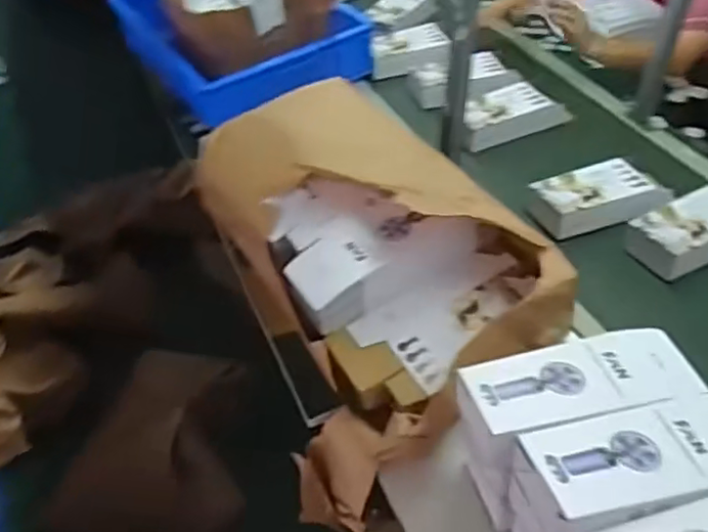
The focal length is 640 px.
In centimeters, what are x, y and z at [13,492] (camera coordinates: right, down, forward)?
(-75.4, 50.2, 141.6)

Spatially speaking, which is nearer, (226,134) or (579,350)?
(579,350)

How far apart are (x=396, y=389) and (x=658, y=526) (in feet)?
1.06

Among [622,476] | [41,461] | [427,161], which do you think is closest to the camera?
[622,476]

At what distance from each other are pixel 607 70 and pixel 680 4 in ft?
0.81

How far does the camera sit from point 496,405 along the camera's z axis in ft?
2.12

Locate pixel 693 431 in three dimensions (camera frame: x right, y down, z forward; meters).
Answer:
(0.329, 0.160, 0.619)

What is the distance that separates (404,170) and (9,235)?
1.52 metres

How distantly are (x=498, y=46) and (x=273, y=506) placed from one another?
109.9cm

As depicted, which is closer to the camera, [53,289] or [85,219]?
[53,289]

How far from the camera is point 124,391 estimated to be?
156.2cm

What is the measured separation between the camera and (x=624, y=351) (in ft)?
2.27

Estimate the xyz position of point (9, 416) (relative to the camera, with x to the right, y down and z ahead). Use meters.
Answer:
(-0.568, 0.249, 1.055)

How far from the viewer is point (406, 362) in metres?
0.80

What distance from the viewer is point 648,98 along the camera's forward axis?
44.78 inches

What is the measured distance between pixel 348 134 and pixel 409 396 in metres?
0.41

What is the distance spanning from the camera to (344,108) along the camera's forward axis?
0.95 metres

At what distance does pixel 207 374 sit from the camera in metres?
1.54

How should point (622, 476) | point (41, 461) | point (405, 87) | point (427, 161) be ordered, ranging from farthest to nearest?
1. point (41, 461)
2. point (405, 87)
3. point (427, 161)
4. point (622, 476)

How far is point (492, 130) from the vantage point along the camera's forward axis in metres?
1.16

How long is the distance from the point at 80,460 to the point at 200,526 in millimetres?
337

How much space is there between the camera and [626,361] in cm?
68.2

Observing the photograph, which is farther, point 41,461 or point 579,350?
point 41,461
